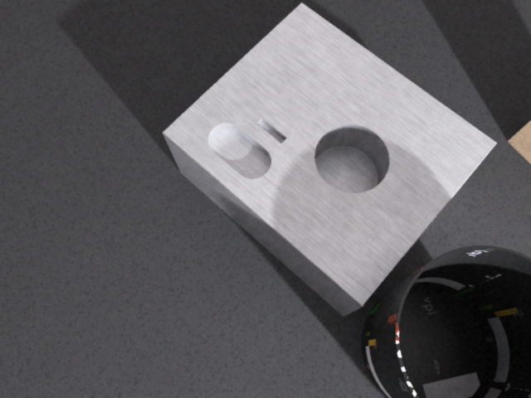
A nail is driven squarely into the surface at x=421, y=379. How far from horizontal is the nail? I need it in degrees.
approx. 90°
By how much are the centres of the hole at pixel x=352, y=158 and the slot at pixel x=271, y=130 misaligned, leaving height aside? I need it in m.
approx. 0.050 m
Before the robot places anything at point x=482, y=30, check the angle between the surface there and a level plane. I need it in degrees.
approx. 0°
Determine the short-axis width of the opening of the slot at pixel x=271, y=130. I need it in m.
approx. 0.005 m
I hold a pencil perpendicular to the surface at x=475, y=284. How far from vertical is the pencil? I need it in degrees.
approx. 87°
